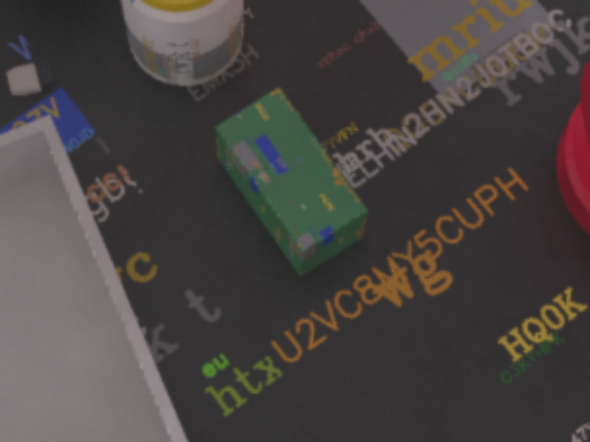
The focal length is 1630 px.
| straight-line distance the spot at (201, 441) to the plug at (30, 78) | 246 millimetres |
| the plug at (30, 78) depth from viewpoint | 992 millimetres |
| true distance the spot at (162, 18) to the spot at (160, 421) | 232 millimetres |
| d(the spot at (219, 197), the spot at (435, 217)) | 129 millimetres |
